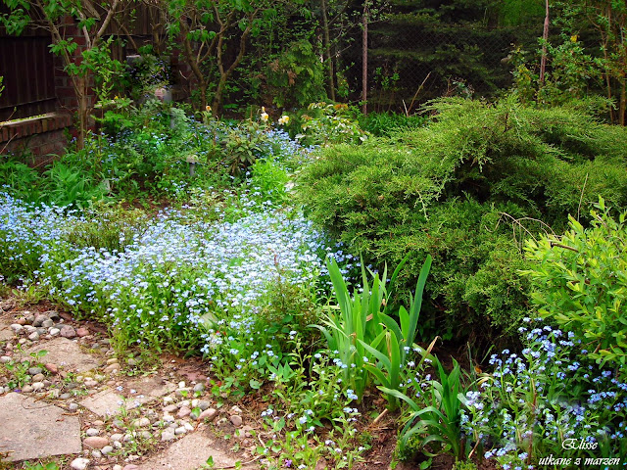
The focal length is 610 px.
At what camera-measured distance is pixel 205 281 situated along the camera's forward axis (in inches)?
138

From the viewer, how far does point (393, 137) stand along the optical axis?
14.0 ft

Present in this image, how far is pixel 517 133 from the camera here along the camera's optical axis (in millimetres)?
3439

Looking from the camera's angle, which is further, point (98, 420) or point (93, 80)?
point (93, 80)

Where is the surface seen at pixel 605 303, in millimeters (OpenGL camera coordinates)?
(1100, -256, -2289)

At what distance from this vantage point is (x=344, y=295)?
3113mm

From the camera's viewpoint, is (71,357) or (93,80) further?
(93,80)

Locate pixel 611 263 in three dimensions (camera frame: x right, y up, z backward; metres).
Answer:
(1.12, -0.11, -2.28)

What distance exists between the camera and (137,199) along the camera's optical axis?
611 cm

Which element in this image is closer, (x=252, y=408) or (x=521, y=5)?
(x=252, y=408)

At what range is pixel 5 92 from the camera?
19.6 feet

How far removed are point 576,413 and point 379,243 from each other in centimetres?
143

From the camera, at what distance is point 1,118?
5.99 meters

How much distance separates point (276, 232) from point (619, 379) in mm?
2516

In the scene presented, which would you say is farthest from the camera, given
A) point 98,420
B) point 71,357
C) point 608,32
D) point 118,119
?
point 608,32

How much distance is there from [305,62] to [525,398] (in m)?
7.15

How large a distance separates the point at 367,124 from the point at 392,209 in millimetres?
6177

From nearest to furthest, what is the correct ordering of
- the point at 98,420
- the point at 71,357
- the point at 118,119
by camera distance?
the point at 98,420 < the point at 71,357 < the point at 118,119

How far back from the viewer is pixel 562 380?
8.24ft

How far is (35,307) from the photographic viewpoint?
163 inches

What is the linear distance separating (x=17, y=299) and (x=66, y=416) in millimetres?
1537

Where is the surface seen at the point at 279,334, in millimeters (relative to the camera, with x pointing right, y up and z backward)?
(-182, -535, -3271)

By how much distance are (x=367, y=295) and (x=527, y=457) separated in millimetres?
1132
